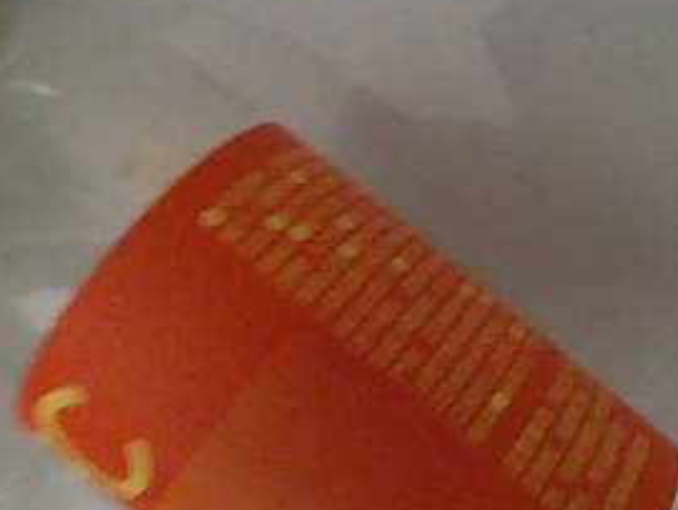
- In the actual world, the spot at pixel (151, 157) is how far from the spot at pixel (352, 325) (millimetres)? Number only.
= 64
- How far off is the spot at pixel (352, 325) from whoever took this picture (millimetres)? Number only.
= 121
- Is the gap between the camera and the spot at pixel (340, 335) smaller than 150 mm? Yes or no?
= yes
